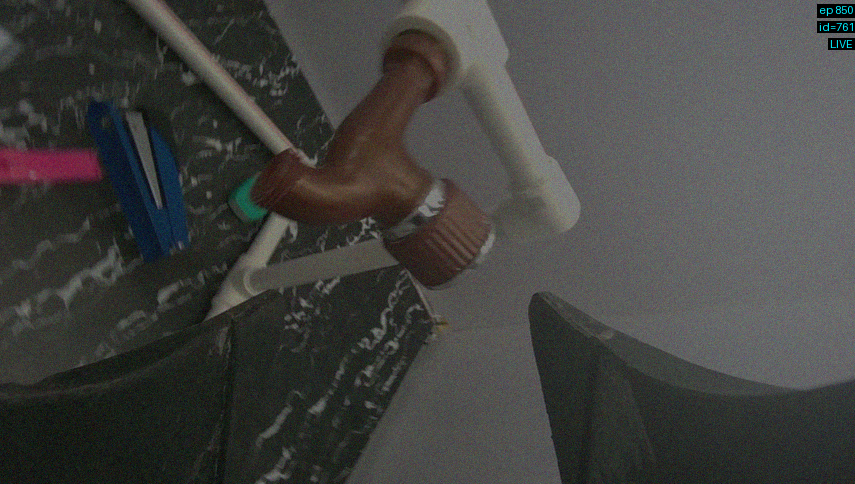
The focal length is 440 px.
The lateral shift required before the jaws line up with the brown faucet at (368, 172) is 11 millimetres left.
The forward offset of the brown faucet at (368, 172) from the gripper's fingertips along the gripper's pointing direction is 27 millimetres.
